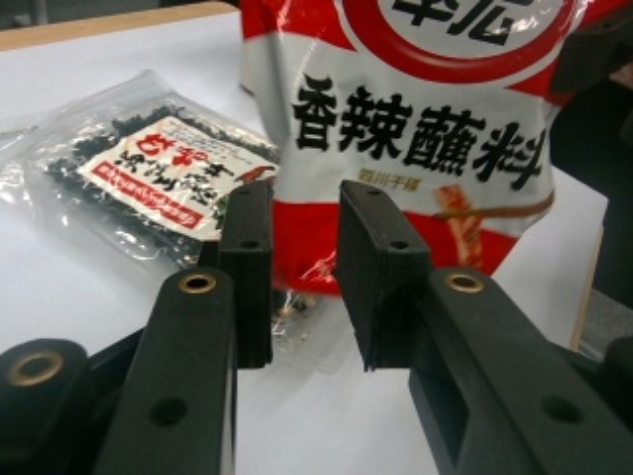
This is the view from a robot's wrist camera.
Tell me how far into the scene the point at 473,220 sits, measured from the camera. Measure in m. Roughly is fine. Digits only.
0.19
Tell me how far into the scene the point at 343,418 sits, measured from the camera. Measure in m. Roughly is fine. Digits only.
0.23
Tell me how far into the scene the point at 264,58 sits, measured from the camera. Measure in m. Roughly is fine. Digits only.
0.15
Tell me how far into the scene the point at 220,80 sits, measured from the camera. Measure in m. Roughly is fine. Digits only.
0.43
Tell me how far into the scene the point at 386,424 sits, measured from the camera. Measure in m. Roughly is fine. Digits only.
0.23
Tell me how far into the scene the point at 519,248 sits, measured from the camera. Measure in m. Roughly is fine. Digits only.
0.38
